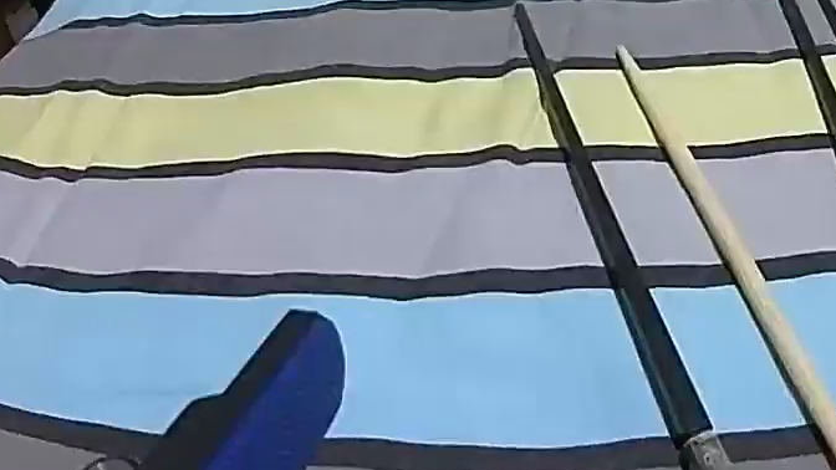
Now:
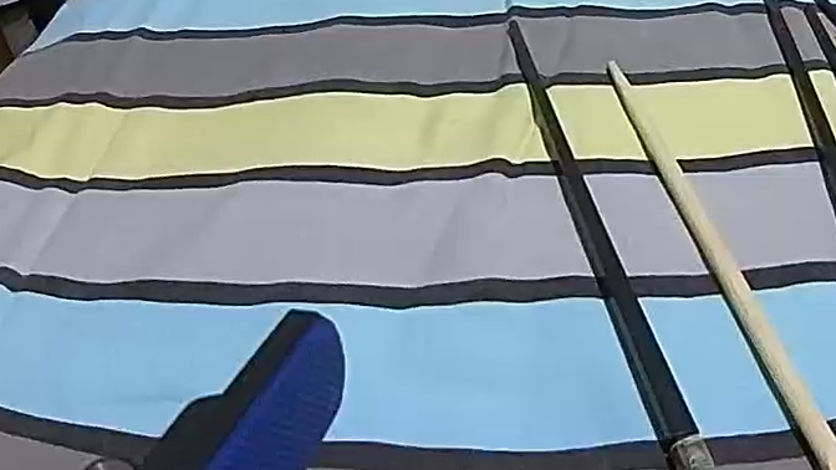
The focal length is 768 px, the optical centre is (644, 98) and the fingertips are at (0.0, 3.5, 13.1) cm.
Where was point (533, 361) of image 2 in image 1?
[541, 352]
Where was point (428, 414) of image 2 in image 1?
[434, 408]
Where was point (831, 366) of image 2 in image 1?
out of view
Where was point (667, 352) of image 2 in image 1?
[679, 345]
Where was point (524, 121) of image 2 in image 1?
[531, 107]
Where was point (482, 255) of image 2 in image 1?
[487, 244]
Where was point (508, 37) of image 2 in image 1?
[514, 21]
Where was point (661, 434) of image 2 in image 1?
[673, 430]
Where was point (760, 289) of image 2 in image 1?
[774, 279]
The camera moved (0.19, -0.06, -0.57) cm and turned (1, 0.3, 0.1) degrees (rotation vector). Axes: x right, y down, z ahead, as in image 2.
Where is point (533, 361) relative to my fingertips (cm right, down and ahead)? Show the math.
Match in image 1: (541, 352)
Lens distortion: small
With the camera's turn undone = (541, 352) rotated by (-1, -0.3, -0.1) degrees = (537, 367)
Parallax in y = 367 − 361 = 6 px, too small to triangulate
Estimated depth ≈ 17.6 cm
Right of the camera ≈ -2.7 cm
Down from the camera ≈ 6.3 cm
From the fingertips = (right, down, depth) − fingertips = (-2.7, 6.3, 17.6) − (0.0, 3.5, 13.1) = (-2.7, 2.8, 4.5) cm
If I closed now, would that point be between the fingertips? no
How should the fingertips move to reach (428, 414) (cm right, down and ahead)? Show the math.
Match in image 1: (434, 408)
Lens distortion: too large to triangulate
Estimated depth ≈ 16.1 cm
Right of the camera ≈ -5.0 cm
Down from the camera ≈ 7.3 cm
From the fingertips = (right, down, depth) − fingertips = (-5.0, 7.3, 16.1) − (0.0, 3.5, 13.1) = (-5.0, 3.8, 3.0) cm
If I closed now, would that point be between the fingertips? no
